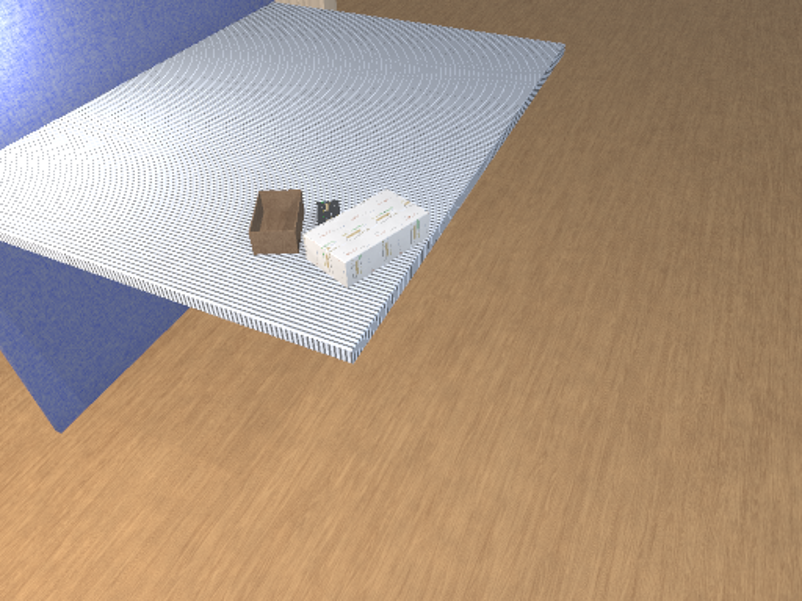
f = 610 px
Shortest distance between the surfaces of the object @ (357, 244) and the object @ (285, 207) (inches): 0.9
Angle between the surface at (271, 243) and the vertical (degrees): 0
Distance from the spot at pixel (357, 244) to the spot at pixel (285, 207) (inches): 8.7
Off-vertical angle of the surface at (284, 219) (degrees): 89
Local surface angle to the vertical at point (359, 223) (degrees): 90
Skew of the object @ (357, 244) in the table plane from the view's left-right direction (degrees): 45
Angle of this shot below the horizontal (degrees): 43
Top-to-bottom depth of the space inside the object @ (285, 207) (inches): 1.8
